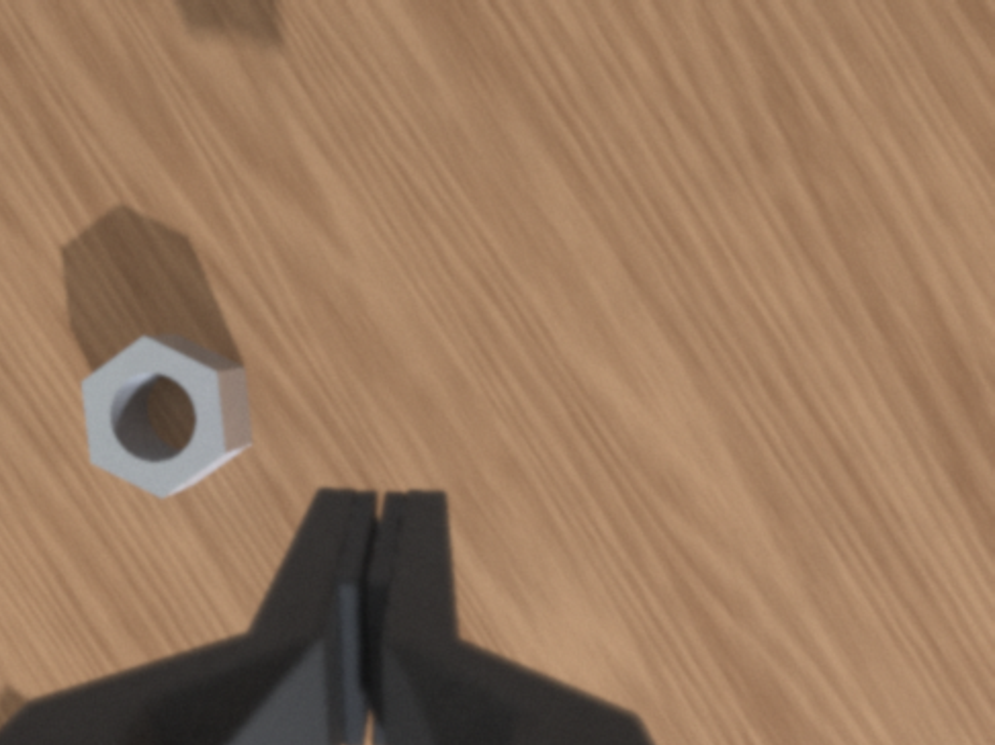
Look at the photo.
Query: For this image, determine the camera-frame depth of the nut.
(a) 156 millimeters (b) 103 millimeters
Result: (a)
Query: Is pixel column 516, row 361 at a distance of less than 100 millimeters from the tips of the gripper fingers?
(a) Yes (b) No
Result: (a)
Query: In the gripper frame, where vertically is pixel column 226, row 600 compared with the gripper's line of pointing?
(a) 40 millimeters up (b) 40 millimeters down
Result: (b)
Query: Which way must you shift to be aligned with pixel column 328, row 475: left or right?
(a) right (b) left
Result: (b)
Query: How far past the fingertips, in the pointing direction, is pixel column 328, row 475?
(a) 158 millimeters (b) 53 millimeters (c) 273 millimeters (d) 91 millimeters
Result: (b)
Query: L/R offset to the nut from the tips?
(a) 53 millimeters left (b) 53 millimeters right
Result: (a)
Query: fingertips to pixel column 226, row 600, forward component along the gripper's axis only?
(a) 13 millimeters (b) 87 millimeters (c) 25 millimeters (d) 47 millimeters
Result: (d)
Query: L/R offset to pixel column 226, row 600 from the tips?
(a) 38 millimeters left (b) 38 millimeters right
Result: (a)
